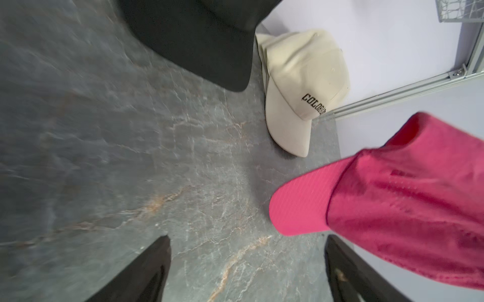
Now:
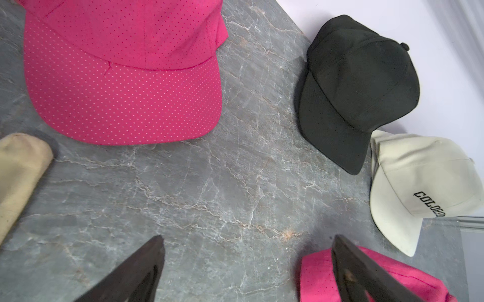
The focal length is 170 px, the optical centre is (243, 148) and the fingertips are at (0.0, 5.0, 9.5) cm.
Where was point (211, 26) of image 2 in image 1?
out of view
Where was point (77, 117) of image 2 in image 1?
out of view
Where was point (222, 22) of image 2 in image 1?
out of view
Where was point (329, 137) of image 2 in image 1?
[187, 40]
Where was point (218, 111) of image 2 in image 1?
out of view
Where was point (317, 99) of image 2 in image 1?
out of view
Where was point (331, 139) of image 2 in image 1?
[191, 42]
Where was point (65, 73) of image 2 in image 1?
out of view
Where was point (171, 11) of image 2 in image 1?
out of view
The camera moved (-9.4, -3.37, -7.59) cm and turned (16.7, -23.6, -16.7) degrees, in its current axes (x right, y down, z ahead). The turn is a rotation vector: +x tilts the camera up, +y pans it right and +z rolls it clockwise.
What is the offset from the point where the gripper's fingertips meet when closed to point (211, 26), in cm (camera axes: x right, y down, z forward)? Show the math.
Match in image 1: out of view, so can't triangulate
Estimated depth ≈ 21.2 cm
Right of the camera ≈ -4.0 cm
Down from the camera ≈ -14.3 cm
From the fingertips = (right, down, depth) − fingertips = (-4.0, -14.3, 21.2) − (0.0, 5.0, 9.5) = (-4.0, -19.3, 11.7) cm
Between the fingers? no
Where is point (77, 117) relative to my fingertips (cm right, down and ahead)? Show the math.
Match in image 1: out of view, so can't triangulate
Estimated depth ≈ 14.7 cm
Right of the camera ≈ -14.4 cm
Down from the camera ≈ -2.5 cm
From the fingertips = (right, down, depth) − fingertips = (-14.4, -2.5, 14.7) − (0.0, 5.0, 9.5) = (-14.4, -7.5, 5.2) cm
Between the fingers? no
